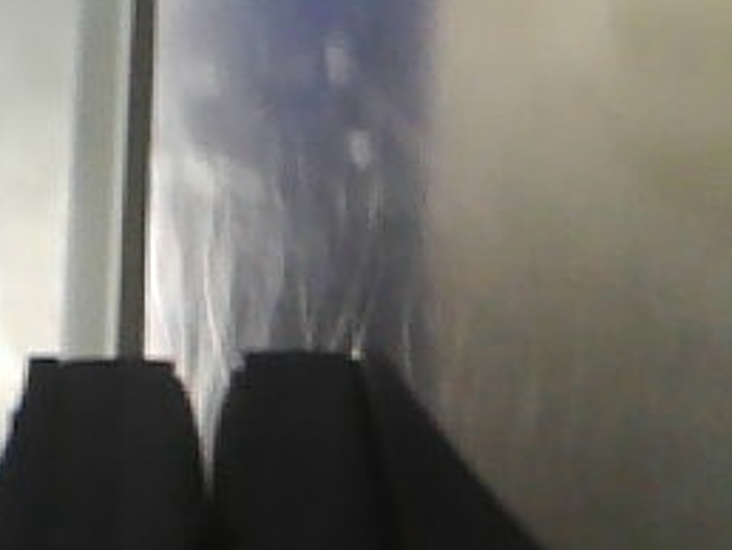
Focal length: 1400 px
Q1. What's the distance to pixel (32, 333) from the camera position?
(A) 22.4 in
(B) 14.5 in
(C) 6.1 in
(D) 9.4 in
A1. D

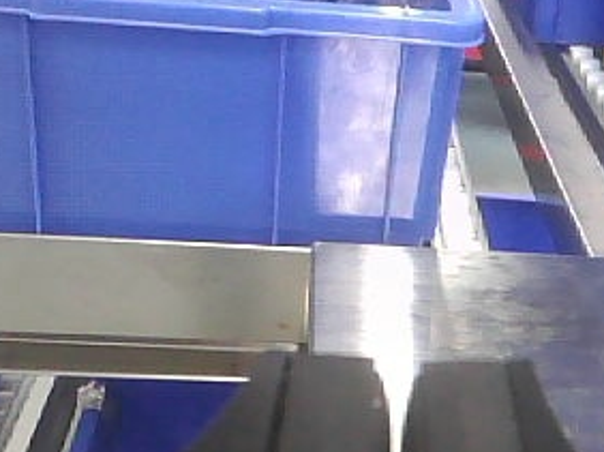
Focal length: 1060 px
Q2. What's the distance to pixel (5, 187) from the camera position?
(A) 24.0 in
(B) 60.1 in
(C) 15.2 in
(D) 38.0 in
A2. A

